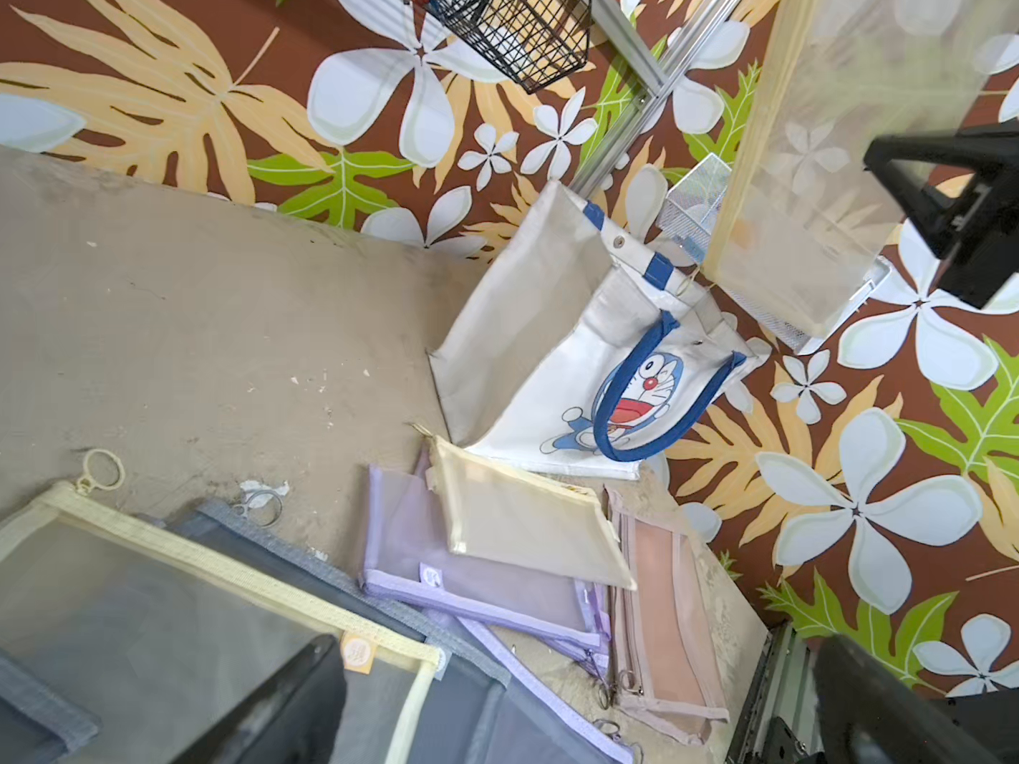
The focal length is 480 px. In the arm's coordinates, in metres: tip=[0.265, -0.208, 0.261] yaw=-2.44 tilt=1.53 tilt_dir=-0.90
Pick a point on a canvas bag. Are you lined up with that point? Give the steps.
Canvas bag: pixel (587, 356)
Going straight down, the gripper lands: below the picture
Error right in the picture ≈ 0.073 m
Error up in the picture ≈ 0.353 m
Picture right, in the arm's axes = (cos(yaw), sin(yaw)) = (cos(-2.44), sin(-2.44)) = (-0.764, -0.645)
Picture up, in the arm's axes = (-sin(yaw), cos(yaw)) = (0.645, -0.764)
Move = error right × picture right + error up × picture up = 0.073 × (-0.764, -0.645) + 0.353 × (0.645, -0.764) = (0.172, -0.317) m
Target = tip + move = (0.265, -0.208) + (0.172, -0.317) = (0.437, -0.525) m
Length of the move = √(0.172² + (-0.317)²) = 0.361 m
Lined up (within 0.02 m)? 0.361 ≥ 0.02, so no
